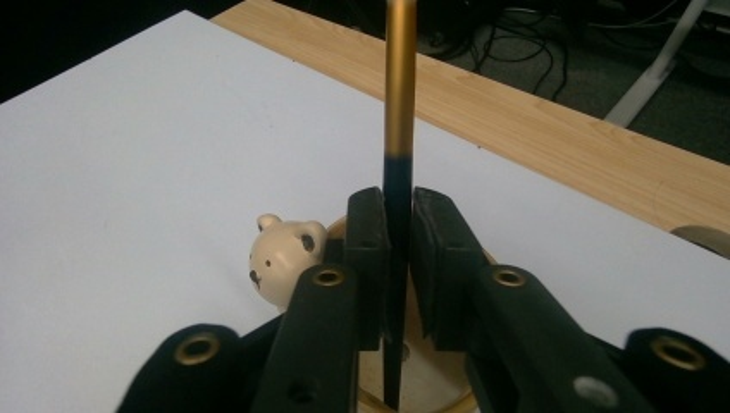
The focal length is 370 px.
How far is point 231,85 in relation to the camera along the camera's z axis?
344 millimetres

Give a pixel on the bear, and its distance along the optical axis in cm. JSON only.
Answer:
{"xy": [284, 258], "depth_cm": 10.7}

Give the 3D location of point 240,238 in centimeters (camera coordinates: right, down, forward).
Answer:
(-7.9, 2.0, 23.9)

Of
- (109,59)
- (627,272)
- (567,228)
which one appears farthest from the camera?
(109,59)

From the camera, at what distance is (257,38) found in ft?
1.41

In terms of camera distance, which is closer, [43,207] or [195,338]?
[195,338]

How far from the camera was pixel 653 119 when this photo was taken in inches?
47.69

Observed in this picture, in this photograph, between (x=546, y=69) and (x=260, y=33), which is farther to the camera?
(x=546, y=69)

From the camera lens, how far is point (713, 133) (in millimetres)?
1158

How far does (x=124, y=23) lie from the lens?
549 mm

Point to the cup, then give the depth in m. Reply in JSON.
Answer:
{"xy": [446, 396], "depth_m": 0.172}

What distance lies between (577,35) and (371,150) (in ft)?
5.48

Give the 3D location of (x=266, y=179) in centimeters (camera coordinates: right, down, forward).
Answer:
(-7.0, -2.0, 26.8)

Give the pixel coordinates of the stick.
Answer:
(398, 104)

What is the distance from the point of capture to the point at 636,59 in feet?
4.62

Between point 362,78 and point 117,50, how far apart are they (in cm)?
27.8

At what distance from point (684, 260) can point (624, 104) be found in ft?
4.23

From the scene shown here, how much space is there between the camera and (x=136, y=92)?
1.164 feet

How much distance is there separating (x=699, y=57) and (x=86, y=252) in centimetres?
190.9

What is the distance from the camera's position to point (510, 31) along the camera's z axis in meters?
1.59
